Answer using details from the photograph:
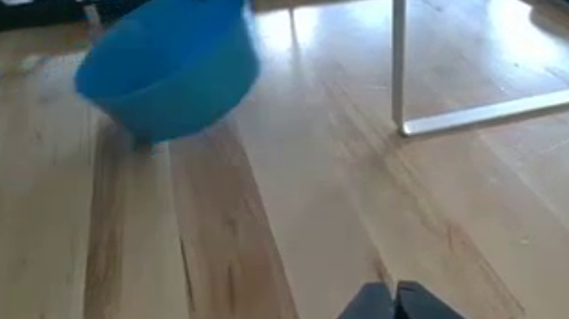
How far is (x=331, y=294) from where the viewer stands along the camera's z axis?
258 mm

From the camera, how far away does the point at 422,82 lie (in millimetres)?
428

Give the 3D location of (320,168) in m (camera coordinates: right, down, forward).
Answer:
(0.021, 0.006, 0.345)

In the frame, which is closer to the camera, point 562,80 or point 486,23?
point 562,80

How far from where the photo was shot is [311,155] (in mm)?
358

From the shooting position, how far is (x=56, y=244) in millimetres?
311

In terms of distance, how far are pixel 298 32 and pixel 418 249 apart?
0.303m

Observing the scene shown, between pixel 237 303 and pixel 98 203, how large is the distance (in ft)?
0.386

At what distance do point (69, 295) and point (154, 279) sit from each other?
37mm

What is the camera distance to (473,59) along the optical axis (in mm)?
451

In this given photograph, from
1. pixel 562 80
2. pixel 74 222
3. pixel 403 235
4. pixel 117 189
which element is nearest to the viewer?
pixel 403 235

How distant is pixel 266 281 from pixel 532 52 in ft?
0.976

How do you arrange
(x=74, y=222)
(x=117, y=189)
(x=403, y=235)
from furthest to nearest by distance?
(x=117, y=189) > (x=74, y=222) > (x=403, y=235)

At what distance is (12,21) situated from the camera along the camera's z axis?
1.970 feet

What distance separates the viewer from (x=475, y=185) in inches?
12.37

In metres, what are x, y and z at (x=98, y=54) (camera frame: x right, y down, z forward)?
(-0.117, -0.066, 0.406)

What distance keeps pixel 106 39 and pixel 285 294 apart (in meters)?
0.233

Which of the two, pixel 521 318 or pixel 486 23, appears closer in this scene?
pixel 521 318

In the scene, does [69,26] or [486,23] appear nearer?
[486,23]

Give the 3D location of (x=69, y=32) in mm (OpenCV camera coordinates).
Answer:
(-194, -115, 585)

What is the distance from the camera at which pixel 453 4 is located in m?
0.556

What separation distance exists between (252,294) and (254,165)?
0.106 metres

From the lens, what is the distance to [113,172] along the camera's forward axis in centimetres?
36.5
